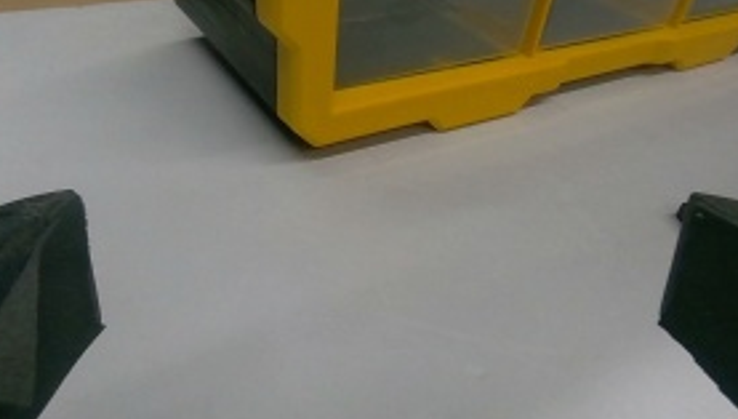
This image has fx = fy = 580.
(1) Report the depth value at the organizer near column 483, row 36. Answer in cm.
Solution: Its depth is about 27.9 cm.
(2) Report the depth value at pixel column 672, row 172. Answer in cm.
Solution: Its depth is about 27.6 cm.
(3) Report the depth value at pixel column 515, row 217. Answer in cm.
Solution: Its depth is about 23.4 cm.
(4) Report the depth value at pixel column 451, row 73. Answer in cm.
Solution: Its depth is about 27.6 cm.
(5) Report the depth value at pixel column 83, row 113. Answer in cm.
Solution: Its depth is about 26.3 cm.
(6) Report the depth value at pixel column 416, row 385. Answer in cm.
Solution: Its depth is about 16.4 cm.
